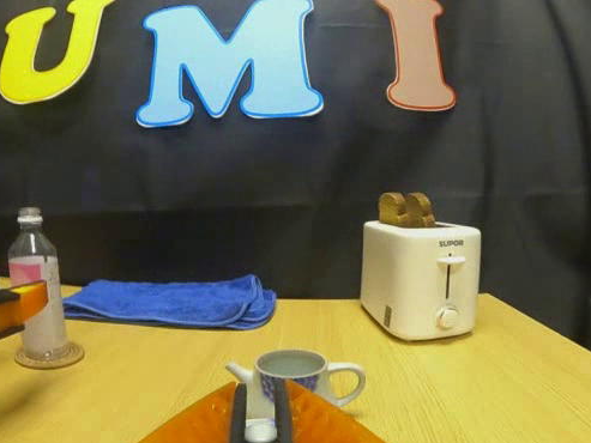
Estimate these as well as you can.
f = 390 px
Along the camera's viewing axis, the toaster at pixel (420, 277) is 459 mm out.
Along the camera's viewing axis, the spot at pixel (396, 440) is 266 mm out.
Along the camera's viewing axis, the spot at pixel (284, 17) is 662 mm out.
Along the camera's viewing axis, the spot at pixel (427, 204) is 540 mm out.
